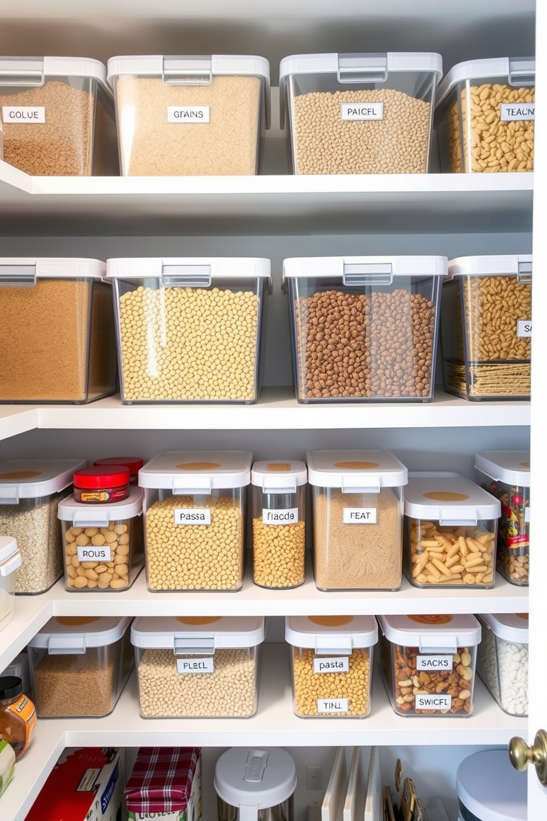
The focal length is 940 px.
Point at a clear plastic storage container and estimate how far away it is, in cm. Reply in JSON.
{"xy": [189, 328], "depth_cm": 133.9}
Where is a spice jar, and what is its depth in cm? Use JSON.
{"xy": [101, 484], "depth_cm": 138.6}
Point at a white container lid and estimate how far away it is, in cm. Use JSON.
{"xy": [197, 632], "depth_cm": 141.5}
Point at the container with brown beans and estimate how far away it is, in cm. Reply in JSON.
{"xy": [363, 326], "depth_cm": 133.6}
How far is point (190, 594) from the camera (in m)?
1.380
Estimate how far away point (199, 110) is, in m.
1.313
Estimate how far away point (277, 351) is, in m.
1.633
